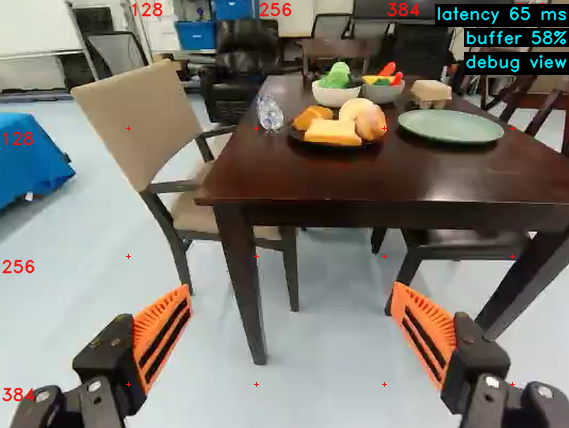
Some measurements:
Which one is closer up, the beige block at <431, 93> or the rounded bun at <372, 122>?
The rounded bun

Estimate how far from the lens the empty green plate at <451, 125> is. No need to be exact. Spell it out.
Seven hundred three millimetres

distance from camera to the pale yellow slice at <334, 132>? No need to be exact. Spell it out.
Five hundred seventy-eight millimetres

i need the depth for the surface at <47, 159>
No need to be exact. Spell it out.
One thousand seven hundred seventy-four millimetres

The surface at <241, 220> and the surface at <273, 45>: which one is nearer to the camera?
The surface at <241, 220>

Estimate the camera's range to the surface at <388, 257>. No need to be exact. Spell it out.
One thousand two hundred sixty-five millimetres

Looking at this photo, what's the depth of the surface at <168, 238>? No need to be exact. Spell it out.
Nine hundred eighteen millimetres

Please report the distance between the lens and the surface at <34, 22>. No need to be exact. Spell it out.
Three thousand four hundred eighty-six millimetres

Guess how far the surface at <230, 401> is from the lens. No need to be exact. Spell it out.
Seven hundred ninety-two millimetres

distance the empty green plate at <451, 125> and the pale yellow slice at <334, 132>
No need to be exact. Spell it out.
Three hundred seventy-nine millimetres

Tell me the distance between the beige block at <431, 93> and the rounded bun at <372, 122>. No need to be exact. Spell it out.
Three hundred ninety-six millimetres

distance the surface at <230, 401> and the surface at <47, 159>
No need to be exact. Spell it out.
Two thousand nine millimetres

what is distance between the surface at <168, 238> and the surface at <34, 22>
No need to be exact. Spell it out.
Four thousand seven hundred twenty-seven millimetres

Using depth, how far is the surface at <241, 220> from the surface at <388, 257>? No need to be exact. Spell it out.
One thousand nineteen millimetres

